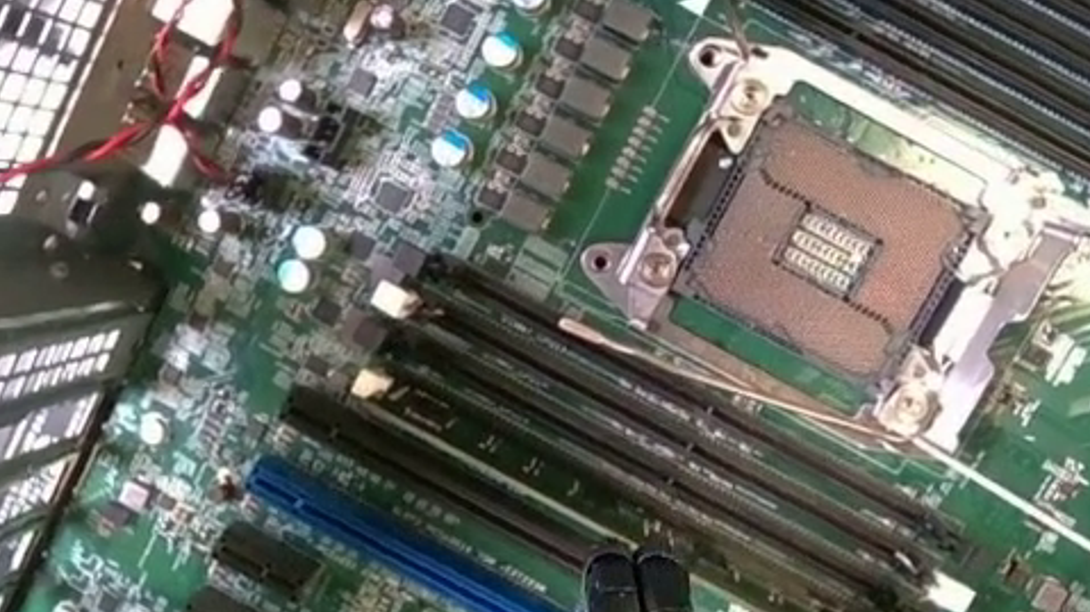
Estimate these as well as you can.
Grasp planning: width of the empty socket at pixel <822, 244>? Tell me briefly. Best guess: 5.7cm.
What's the depth of the empty socket at pixel <822, 244> in this frame? Tell me briefly. About 21.7cm from the camera.
